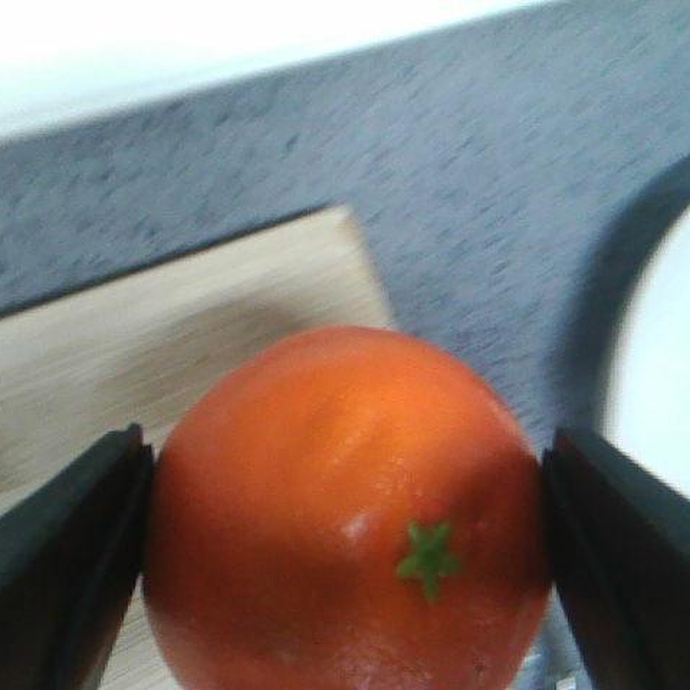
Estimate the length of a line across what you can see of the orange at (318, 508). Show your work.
Real size ≈ 5.8 cm
Edges: (153, 508), (539, 508)
Size in the image = 539 - 153 = 386 px
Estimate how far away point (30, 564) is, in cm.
7.6
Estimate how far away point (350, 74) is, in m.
0.21
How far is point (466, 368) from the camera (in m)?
0.12
